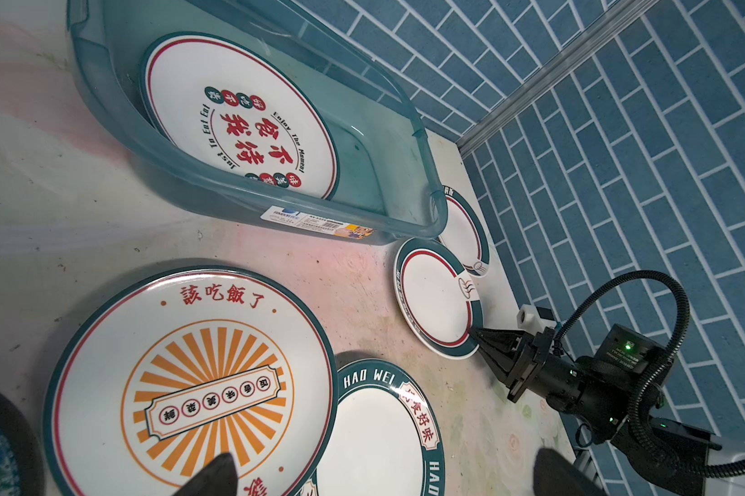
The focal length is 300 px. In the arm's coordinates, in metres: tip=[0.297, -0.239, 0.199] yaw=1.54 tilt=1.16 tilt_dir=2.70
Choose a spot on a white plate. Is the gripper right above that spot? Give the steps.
White plate: pixel (194, 371)
Where the gripper would land: (208, 465)
Offset right in the picture ≈ -0.026 m
Offset up in the picture ≈ 0.058 m
Picture right, in the arm's axes = (cos(yaw), sin(yaw)) = (cos(1.54), sin(1.54)) = (0.031, 1.000)
Picture up, in the arm's axes = (-sin(yaw), cos(yaw)) = (-1.000, 0.031)
Move = offset right × picture right + offset up × picture up = -0.026 × (0.031, 1.000) + 0.058 × (-1.000, 0.031) = (-0.059, -0.024) m
Goal = tip + move = (0.297, -0.239) + (-0.059, -0.024) = (0.238, -0.263) m
Distance to move = √((-0.059)² + (-0.024)²) = 0.064 m
Lined up (within 0.02 m)? 0.064 ≥ 0.02, so no
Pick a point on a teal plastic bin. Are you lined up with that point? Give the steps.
Teal plastic bin: pixel (388, 196)
Where the gripper would land: (208, 465)
Offset right in the picture ≈ 0.165 m
Offset up in the picture ≈ 0.348 m
Picture right, in the arm's axes = (cos(yaw), sin(yaw)) = (cos(1.54), sin(1.54)) = (0.031, 1.000)
Picture up, in the arm's axes = (-sin(yaw), cos(yaw)) = (-1.000, 0.031)
Move = offset right × picture right + offset up × picture up = 0.165 × (0.031, 1.000) + 0.348 × (-1.000, 0.031) = (-0.343, 0.176) m
Goal = tip + move = (0.297, -0.239) + (-0.343, 0.176) = (-0.046, -0.063) m
Distance to move = √((-0.343)² + 0.176²) = 0.386 m
Lined up (within 0.02 m)? 0.386 ≥ 0.02, so no
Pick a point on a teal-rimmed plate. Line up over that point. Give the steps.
Teal-rimmed plate: pixel (376, 484)
Where the gripper would land: (208, 465)
Offset right in the picture ≈ 0.158 m
Offset up in the picture ≈ -0.014 m
Picture right, in the arm's axes = (cos(yaw), sin(yaw)) = (cos(1.54), sin(1.54)) = (0.031, 1.000)
Picture up, in the arm's axes = (-sin(yaw), cos(yaw)) = (-1.000, 0.031)
Move = offset right × picture right + offset up × picture up = 0.158 × (0.031, 1.000) + (-0.014) × (-1.000, 0.031) = (0.019, 0.158) m
Goal = tip + move = (0.297, -0.239) + (0.019, 0.158) = (0.316, -0.081) m
Distance to move = √(0.019² + 0.158²) = 0.159 m
Lined up before the move (within 0.02 m)? 0.159 ≥ 0.02, so no
